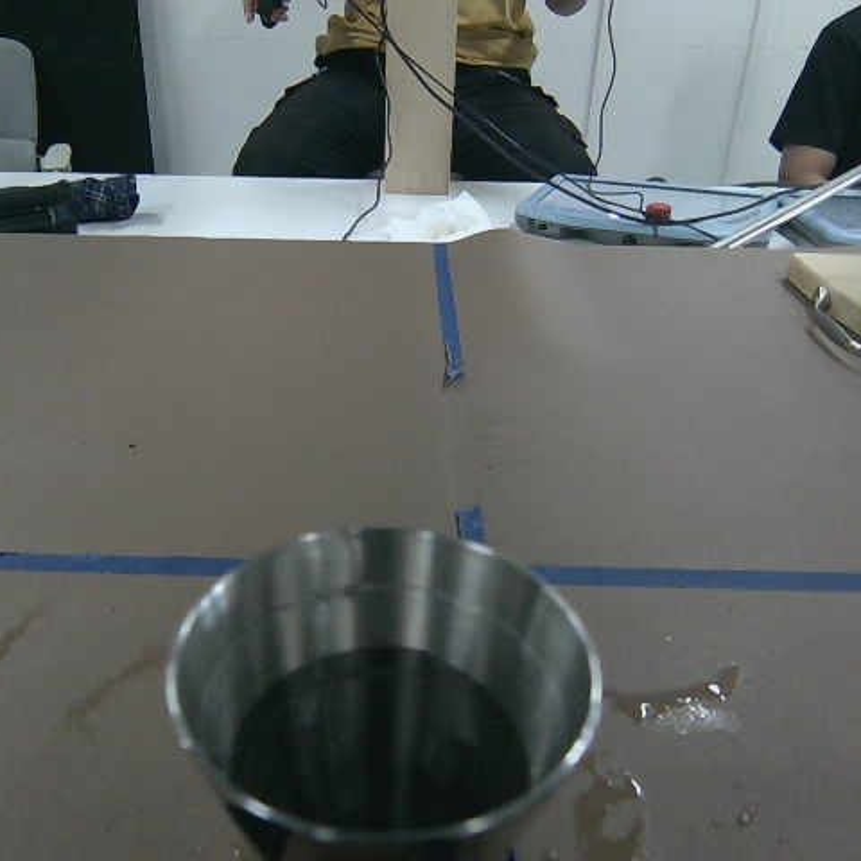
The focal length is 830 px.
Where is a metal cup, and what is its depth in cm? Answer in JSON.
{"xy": [373, 626], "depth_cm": 11.8}
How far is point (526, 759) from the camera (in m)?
0.105
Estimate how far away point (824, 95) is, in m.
1.500
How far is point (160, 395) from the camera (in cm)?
40.9
